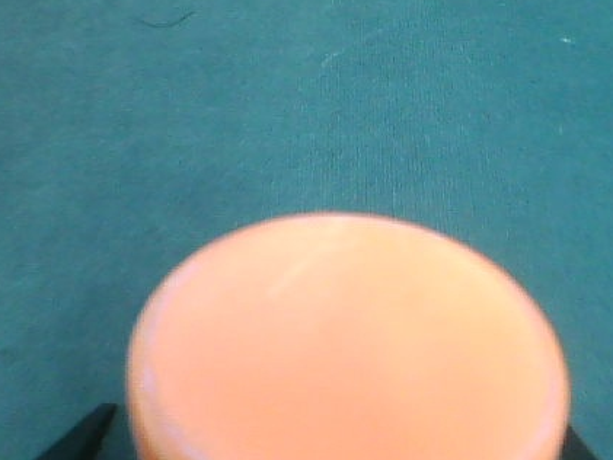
distance from camera to point (139, 70)? (Unit: meters) Tell me briefly. -> The distance between the lens and point (139, 70) is 0.451 meters.
What is the depth value of point (380, 0)? (Unit: meters) Tell me briefly. -> Point (380, 0) appears at a camera distance of 0.469 meters.
How far does point (139, 70) sit from point (380, 0)? (Unit: meters) Tell me briefly. -> The distance of point (380, 0) from point (139, 70) is about 0.160 meters.
